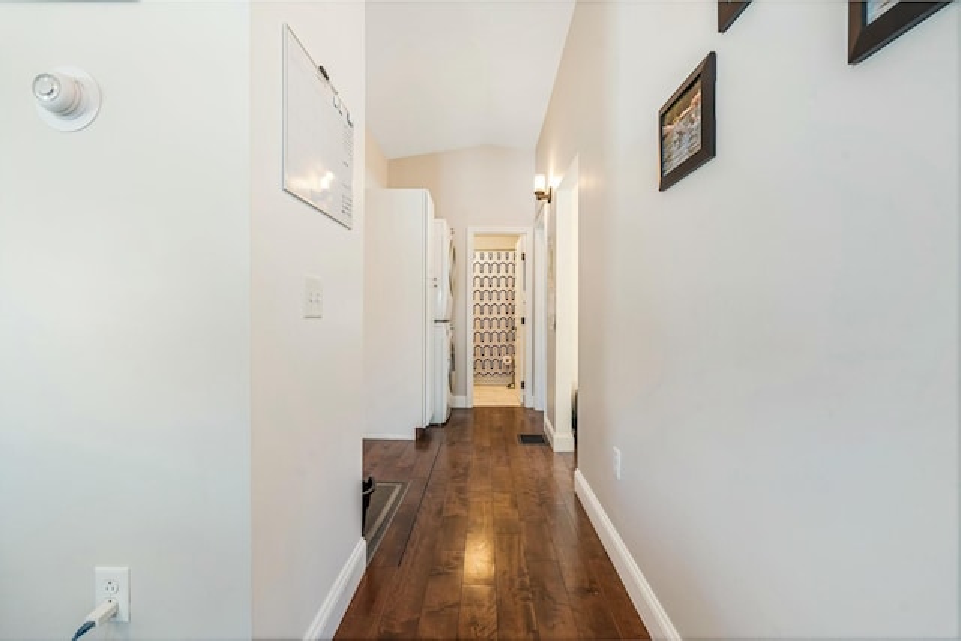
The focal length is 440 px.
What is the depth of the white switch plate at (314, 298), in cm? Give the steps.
Opposite edges: (313, 277), (313, 318)
Real span ~ 11.7 cm
Span in pixels = 318 - 277 = 41 px
Distance = focal length * real span / span in pixels = 440 * 11.7 / 41 = 125.6 cm
